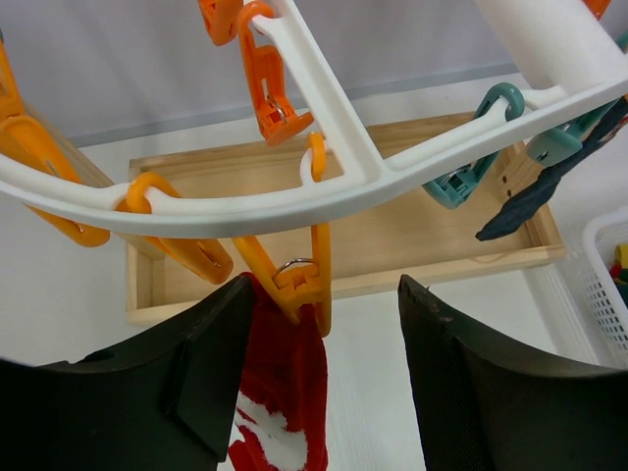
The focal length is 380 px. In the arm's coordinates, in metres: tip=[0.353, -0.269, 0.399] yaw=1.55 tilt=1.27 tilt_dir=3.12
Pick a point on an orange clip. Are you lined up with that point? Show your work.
Orange clip: at (203, 257)
Where the gripper would land if lowered vertically: (321, 285)
Offset right in the picture ≈ -0.040 m
Offset up in the picture ≈ 0.004 m
Picture right, in the arm's axes = (cos(yaw), sin(yaw)) = (cos(1.55), sin(1.55)) = (0.021, 1.000)
Picture up, in the arm's axes = (-sin(yaw), cos(yaw)) = (-1.000, 0.021)
Move = offset right * picture right + offset up * picture up = -0.040 * (0.021, 1.000) + 0.004 * (-1.000, 0.021) = (-0.005, -0.040) m
Target = tip + move = (0.353, -0.269) + (-0.005, -0.040) = (0.348, -0.309) m
Length of the move = sqrt((-0.005)^2 + (-0.040)^2) = 0.040 m
Lined up (within 0.02 m)? 0.040 >= 0.02, so no
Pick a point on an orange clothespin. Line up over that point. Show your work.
Orange clothespin: at (297, 287)
Where the gripper would land if lowered vertically: (321, 285)
Offset right in the picture ≈ -0.008 m
Offset up in the picture ≈ -0.007 m
Picture right, in the arm's axes = (cos(yaw), sin(yaw)) = (cos(1.55), sin(1.55)) = (0.021, 1.000)
Picture up, in the arm's axes = (-sin(yaw), cos(yaw)) = (-1.000, 0.021)
Move = offset right * picture right + offset up * picture up = -0.008 * (0.021, 1.000) + (-0.007) * (-1.000, 0.021) = (0.007, -0.008) m
Target = tip + move = (0.353, -0.269) + (0.007, -0.008) = (0.360, -0.277) m
Length of the move = sqrt(0.007^2 + (-0.008)^2) = 0.011 m
Lined up already (within 0.02 m)? 0.011 < 0.02, so yes
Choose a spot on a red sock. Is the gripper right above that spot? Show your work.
Red sock: at (282, 399)
Where the gripper would land if lowered vertically: (321, 285)
Offset right in the picture ≈ -0.014 m
Offset up in the picture ≈ -0.041 m
Picture right, in the arm's axes = (cos(yaw), sin(yaw)) = (cos(1.55), sin(1.55)) = (0.021, 1.000)
Picture up, in the arm's axes = (-sin(yaw), cos(yaw)) = (-1.000, 0.021)
Move = offset right * picture right + offset up * picture up = -0.014 * (0.021, 1.000) + (-0.041) * (-1.000, 0.021) = (0.041, -0.015) m
Target = tip + move = (0.353, -0.269) + (0.041, -0.015) = (0.394, -0.284) m
Length of the move = sqrt(0.041^2 + (-0.015)^2) = 0.044 m
Lined up (within 0.02 m)? 0.044 >= 0.02, so no
